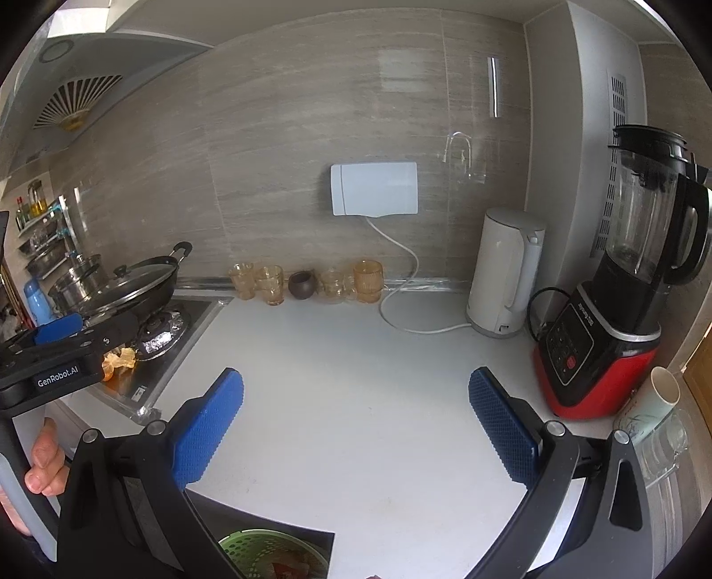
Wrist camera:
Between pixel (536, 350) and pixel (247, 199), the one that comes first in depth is pixel (536, 350).
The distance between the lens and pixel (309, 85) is 47.9 cm.
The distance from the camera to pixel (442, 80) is 43.9 cm.
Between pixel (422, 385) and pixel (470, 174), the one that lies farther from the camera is pixel (470, 174).
